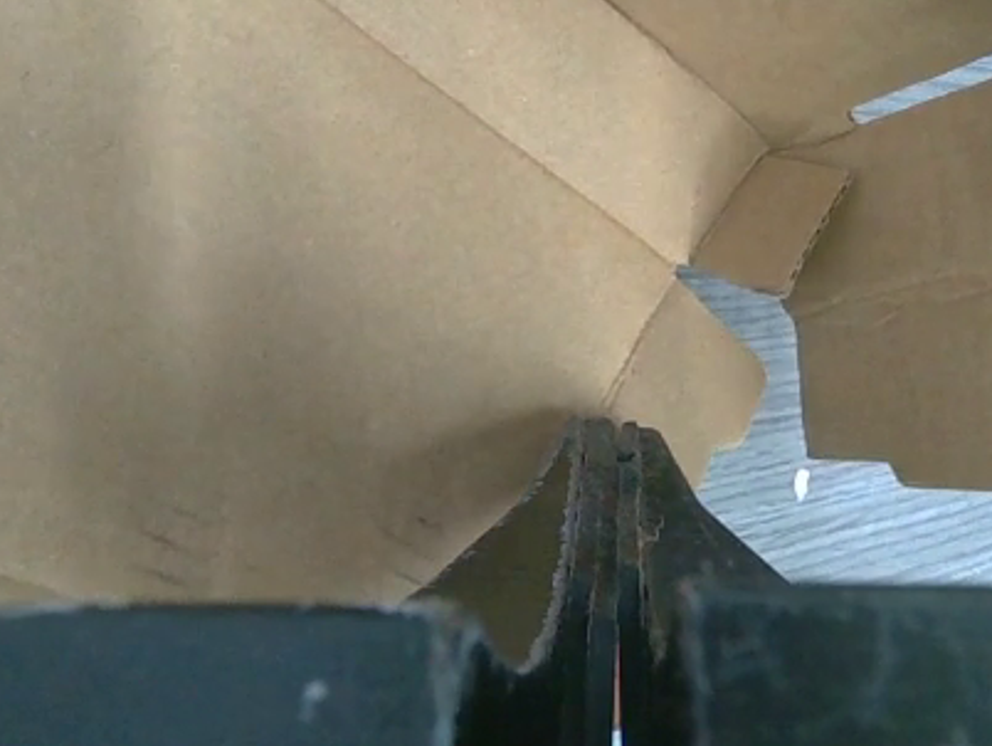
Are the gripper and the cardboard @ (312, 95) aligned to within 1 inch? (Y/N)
N
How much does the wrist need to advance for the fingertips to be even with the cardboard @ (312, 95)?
roughly 0.9 inches
